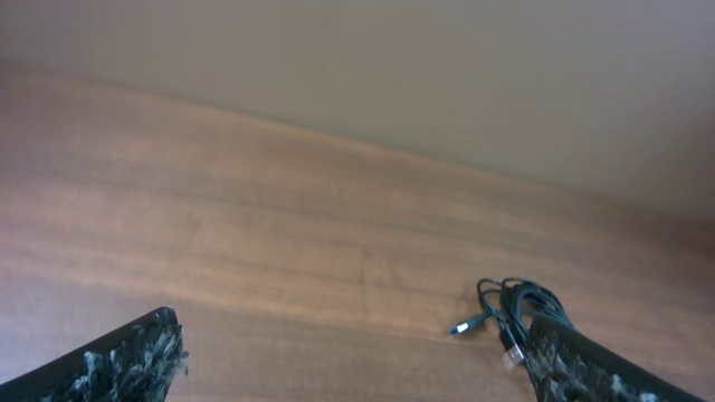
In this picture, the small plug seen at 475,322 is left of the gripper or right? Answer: right
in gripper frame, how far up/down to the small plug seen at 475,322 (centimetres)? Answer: 16.7 cm down
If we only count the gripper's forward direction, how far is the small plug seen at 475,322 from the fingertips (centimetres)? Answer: 17.3 cm
